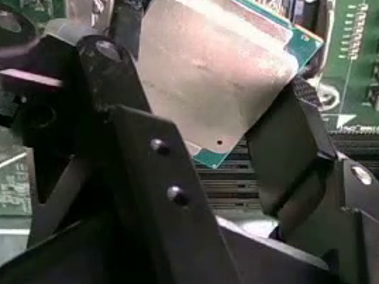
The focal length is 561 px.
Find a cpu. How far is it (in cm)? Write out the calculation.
Pixel: (224, 56)
Endpoints: (141, 28), (269, 105)
Span in pixels = √((269 - 141)² + (105 - 28)²) = 149 px
Real span ≈ 4.0 cm
Distance from the camera = focal length · real span / span in pixels = 561 · 4.0 / 149 = 15.1 cm
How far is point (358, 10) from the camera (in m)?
0.193
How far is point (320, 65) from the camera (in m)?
0.196
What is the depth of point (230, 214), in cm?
24.4
